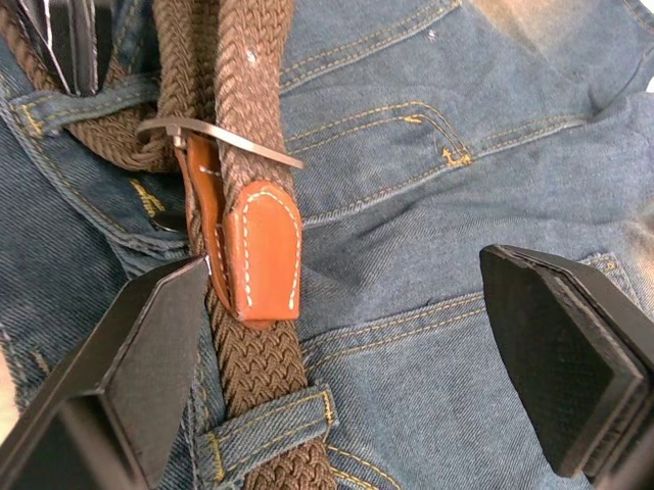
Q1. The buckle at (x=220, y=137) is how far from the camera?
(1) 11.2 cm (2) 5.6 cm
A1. 1

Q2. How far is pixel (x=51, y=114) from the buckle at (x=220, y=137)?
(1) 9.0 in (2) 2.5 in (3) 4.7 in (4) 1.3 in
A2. 2

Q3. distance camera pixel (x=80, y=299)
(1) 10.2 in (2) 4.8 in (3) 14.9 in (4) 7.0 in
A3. 2

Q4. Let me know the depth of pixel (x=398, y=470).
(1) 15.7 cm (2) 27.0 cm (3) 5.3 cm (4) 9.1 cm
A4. 1

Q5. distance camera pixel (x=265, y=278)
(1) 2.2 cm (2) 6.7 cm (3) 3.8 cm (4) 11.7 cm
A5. 4

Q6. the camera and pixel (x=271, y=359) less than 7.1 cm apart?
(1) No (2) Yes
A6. 1

